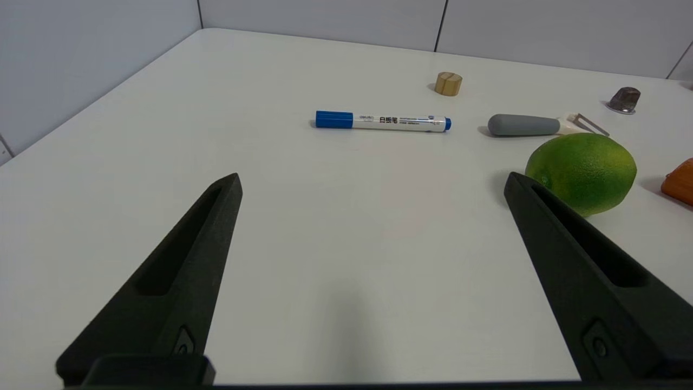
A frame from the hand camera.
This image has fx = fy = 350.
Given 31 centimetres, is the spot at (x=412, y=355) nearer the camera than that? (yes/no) yes
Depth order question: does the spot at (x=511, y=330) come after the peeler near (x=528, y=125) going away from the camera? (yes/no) no
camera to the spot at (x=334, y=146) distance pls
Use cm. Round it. It's about 34 centimetres away.
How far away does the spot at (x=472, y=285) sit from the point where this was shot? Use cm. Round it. The depth is 23 centimetres.
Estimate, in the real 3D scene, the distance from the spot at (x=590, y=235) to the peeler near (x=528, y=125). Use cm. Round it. 33 centimetres
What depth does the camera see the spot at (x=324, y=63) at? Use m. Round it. It's roughly 0.51 metres from the lens.
